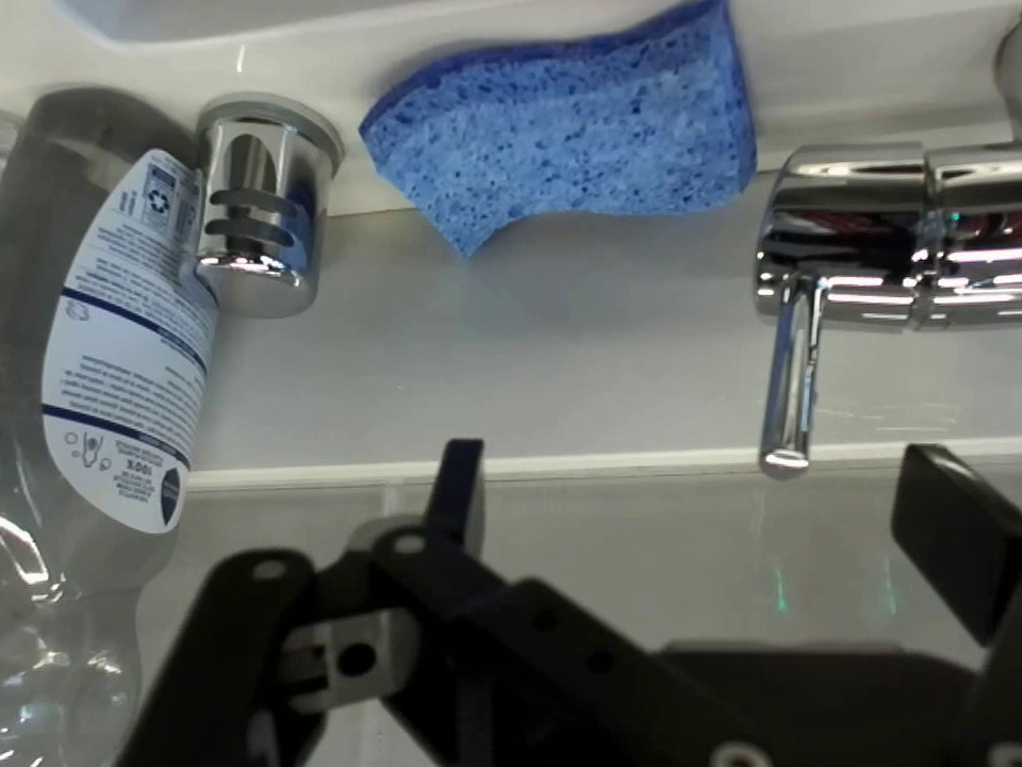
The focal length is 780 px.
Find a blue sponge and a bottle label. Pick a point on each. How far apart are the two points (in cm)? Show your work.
Blue sponge: at (599, 126), depth ≈ 22.9 cm
Bottle label: at (131, 339), depth ≈ 22.5 cm
Offset across the image ≈ 14.9 cm
Depth offset = 22.9 − 22.5 = 0.4 cm
Total distance = √(offset across the image² + depth offset²) = √(14.9² + 0.4²) = 14.9 cm
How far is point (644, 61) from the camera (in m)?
0.21
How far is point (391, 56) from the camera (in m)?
0.23
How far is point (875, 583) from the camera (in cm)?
23.6
